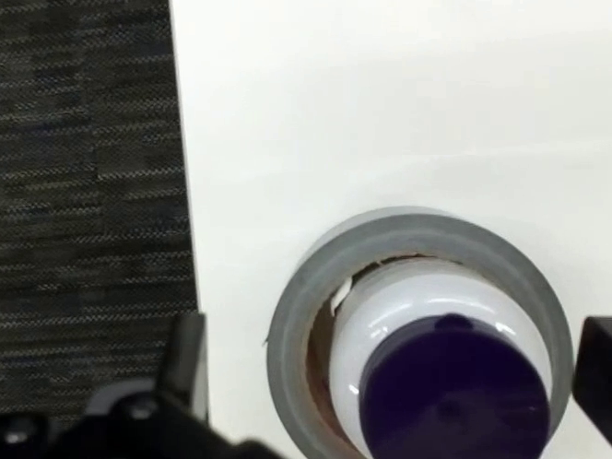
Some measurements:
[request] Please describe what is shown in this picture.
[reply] A white object with a dark purple top sits inside a roll of grey tape on a white surface, with dark patterned flooring to the left and dark gripper parts at the lower edges.
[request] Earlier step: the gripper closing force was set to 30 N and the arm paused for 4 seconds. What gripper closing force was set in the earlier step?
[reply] 30 N
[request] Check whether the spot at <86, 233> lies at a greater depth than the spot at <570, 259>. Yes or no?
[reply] yes
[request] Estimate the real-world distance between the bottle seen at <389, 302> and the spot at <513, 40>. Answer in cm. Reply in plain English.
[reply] I'd say 13 cm.
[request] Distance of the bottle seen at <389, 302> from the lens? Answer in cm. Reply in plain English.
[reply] 19 cm.
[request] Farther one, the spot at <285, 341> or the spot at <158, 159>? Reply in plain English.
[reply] It's the spot at <158, 159>.
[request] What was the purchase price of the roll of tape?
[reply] The price of the roll of tape cannot be determined from the photo.
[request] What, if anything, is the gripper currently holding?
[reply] Nothing that can be seen.
